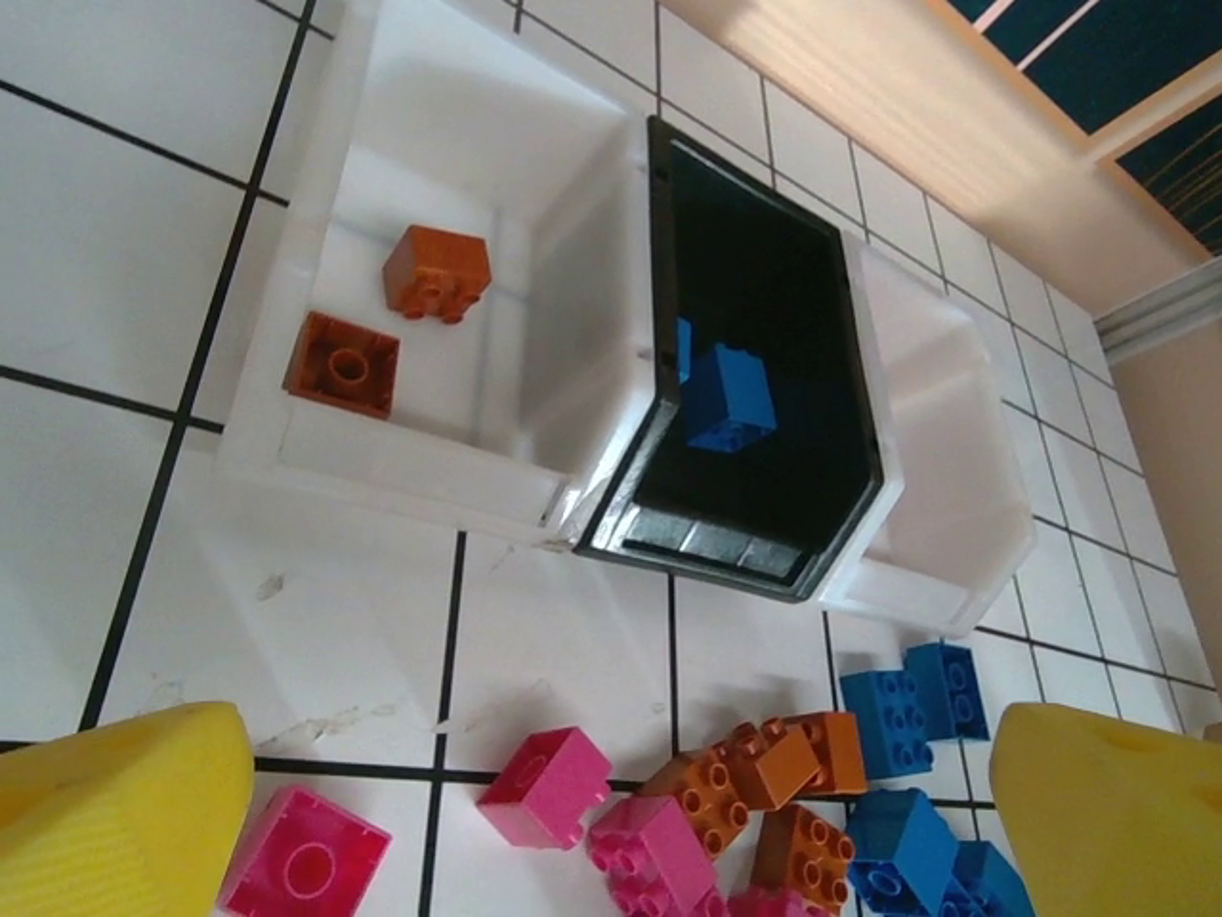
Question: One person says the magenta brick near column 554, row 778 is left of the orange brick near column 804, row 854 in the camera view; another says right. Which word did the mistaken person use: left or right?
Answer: Right

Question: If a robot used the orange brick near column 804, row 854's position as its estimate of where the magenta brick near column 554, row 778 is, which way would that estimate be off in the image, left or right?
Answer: Right

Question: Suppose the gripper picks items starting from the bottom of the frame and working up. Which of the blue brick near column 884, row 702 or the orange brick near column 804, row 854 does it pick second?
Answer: The blue brick

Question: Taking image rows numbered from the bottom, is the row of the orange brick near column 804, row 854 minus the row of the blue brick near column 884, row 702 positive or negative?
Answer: Negative

